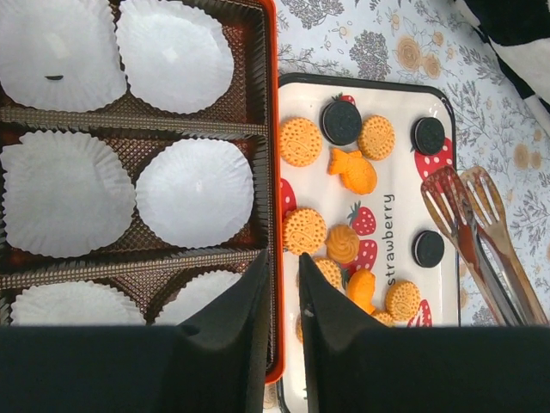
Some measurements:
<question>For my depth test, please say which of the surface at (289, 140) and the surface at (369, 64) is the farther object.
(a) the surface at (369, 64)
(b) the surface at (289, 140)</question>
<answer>a</answer>
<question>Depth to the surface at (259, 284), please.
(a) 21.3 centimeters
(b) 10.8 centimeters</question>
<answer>b</answer>
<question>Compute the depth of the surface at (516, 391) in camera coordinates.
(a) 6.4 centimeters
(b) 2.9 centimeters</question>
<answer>b</answer>
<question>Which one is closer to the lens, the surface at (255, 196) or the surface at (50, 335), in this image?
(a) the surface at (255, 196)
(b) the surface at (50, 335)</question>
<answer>b</answer>
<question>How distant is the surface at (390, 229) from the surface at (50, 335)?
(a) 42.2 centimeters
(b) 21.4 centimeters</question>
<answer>a</answer>
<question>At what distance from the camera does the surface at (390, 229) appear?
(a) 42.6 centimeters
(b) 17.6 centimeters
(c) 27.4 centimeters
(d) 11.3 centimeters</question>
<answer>a</answer>
